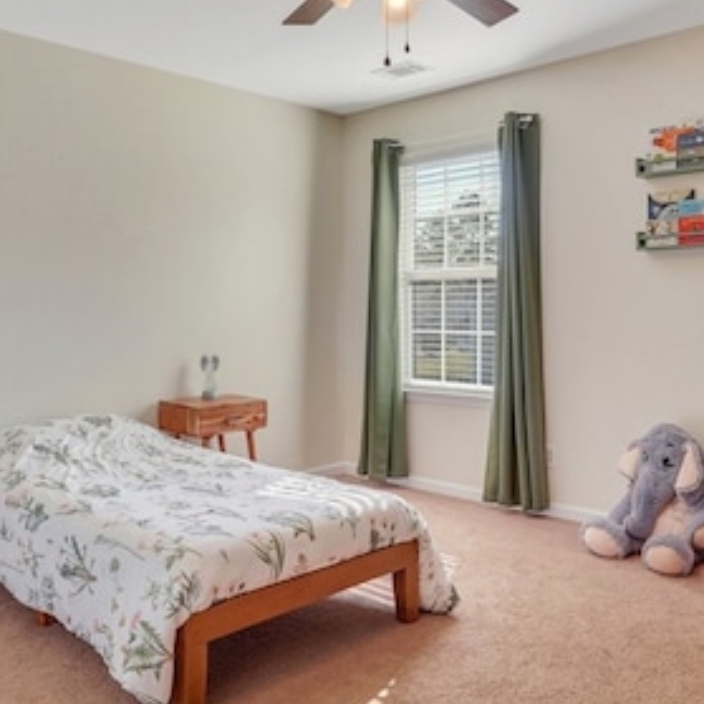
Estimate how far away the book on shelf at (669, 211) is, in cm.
349.2
